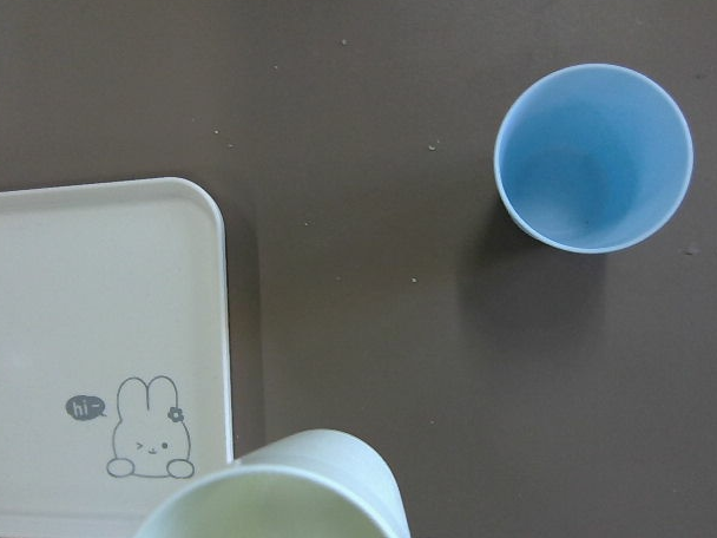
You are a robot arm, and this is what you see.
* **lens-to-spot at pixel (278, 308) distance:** 0.33 metres
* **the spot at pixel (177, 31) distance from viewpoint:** 0.35 metres
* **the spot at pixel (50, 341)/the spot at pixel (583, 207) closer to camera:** the spot at pixel (583, 207)
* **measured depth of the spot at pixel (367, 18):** 0.33 metres
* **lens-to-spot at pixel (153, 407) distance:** 0.34 metres
